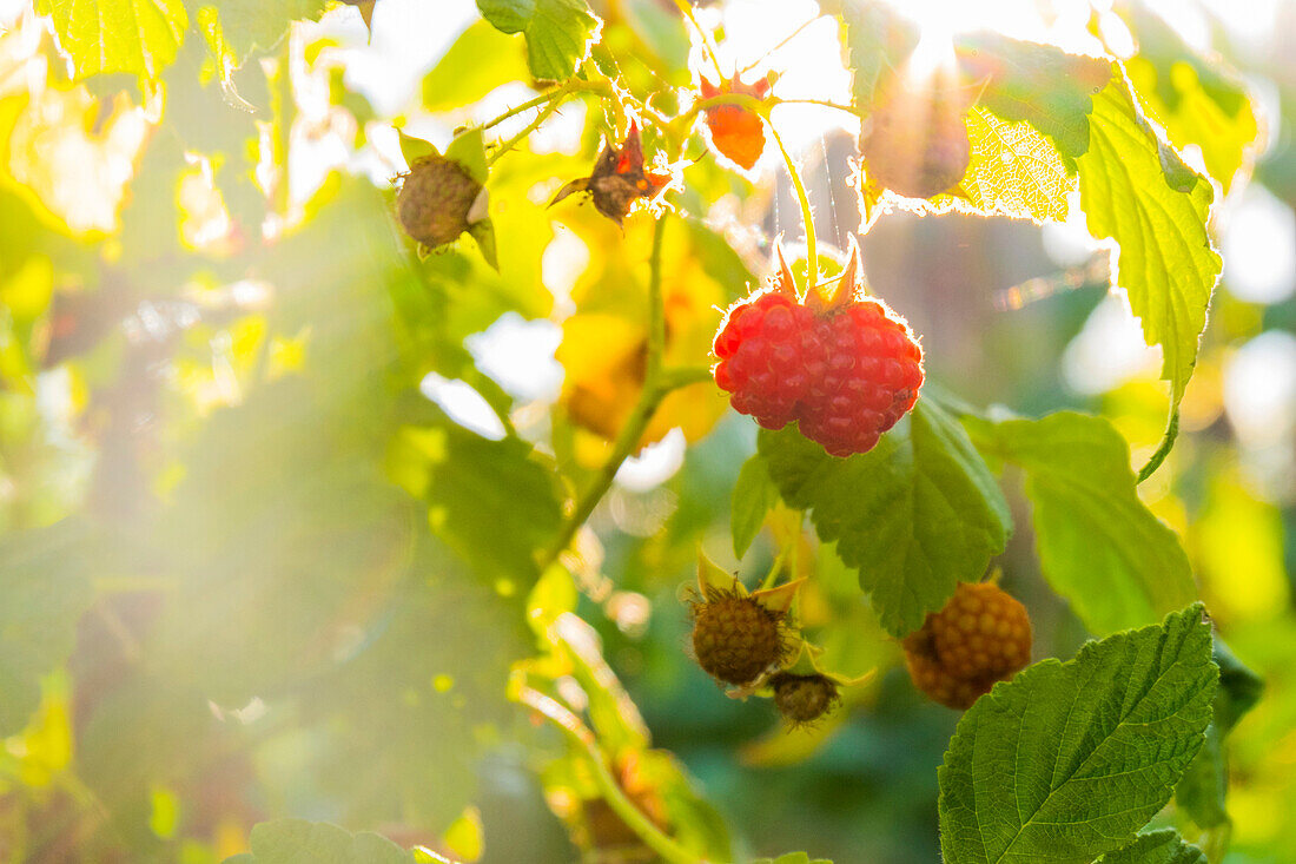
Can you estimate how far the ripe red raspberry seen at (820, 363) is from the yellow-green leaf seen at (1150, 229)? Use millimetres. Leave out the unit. 48
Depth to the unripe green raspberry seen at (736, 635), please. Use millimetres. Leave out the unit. 247
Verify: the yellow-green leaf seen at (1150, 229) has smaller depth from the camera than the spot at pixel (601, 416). yes
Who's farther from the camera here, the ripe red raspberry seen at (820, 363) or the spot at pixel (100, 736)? spot at pixel (100, 736)
